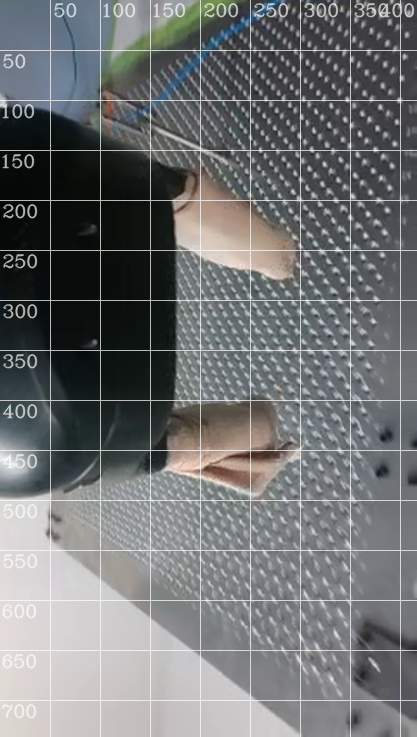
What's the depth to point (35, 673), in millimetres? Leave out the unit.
1436
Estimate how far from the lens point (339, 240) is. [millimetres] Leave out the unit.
516
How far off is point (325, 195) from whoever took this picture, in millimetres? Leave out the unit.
536
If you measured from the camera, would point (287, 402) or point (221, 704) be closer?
point (287, 402)
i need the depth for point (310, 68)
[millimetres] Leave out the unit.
571
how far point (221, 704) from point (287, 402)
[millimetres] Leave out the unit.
1413
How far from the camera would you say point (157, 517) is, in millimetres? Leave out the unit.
706
